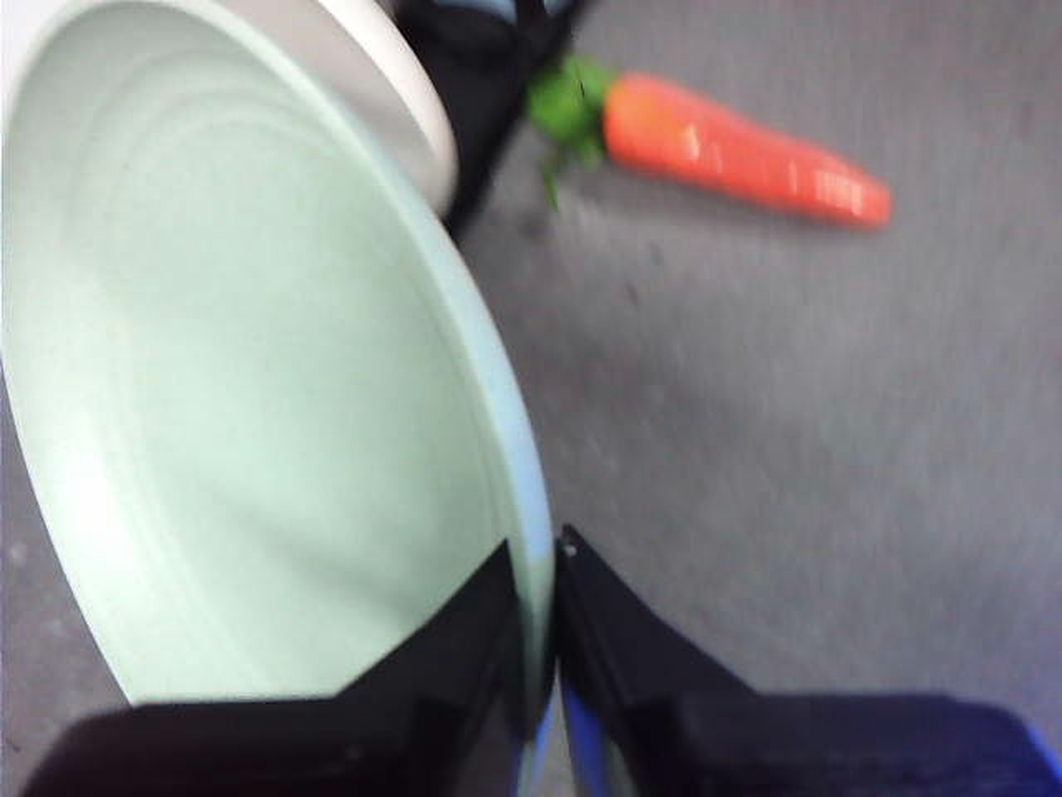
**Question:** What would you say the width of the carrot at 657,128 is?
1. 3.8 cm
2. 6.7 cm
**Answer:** 1

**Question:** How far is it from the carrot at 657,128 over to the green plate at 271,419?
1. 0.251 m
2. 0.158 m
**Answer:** 1

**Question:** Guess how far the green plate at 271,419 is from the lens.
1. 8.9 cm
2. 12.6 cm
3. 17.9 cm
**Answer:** 3

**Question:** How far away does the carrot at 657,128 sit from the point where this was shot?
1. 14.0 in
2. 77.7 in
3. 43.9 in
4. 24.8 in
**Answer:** 1

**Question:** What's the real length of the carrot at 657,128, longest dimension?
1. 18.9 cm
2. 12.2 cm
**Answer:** 1

